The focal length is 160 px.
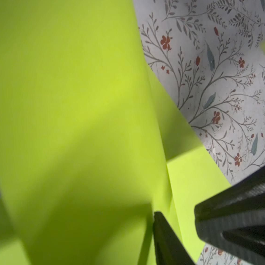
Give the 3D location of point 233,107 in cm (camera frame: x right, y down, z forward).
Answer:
(13.7, -3.1, 22.0)

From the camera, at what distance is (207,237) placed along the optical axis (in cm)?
10.1

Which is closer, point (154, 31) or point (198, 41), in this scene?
point (154, 31)

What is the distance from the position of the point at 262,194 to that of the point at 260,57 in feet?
0.82

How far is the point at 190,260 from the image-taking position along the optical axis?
0.06m

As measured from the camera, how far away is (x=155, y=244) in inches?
3.43

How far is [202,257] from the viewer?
0.647 feet

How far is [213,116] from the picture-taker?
0.20 metres

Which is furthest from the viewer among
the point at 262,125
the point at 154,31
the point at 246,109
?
the point at 262,125

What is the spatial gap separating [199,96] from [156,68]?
0.07 m

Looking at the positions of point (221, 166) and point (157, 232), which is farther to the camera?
point (221, 166)

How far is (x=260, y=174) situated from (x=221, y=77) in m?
0.14

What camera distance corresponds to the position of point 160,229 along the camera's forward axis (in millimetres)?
80

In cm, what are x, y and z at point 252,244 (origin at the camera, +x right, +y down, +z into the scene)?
(6.6, 5.9, 9.1)

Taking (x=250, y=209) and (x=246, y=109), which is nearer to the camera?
(x=250, y=209)

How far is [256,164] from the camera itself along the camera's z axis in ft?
0.85

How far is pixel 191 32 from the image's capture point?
171 mm

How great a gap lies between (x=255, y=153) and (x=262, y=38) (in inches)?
6.60

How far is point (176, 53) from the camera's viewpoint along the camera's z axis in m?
0.16

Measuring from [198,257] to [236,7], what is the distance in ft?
0.98

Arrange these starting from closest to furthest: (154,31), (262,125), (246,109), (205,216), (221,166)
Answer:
(205,216), (154,31), (221,166), (246,109), (262,125)

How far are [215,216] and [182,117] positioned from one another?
9.1 centimetres

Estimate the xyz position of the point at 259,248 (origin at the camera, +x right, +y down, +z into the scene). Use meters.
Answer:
(0.069, 0.059, 0.090)
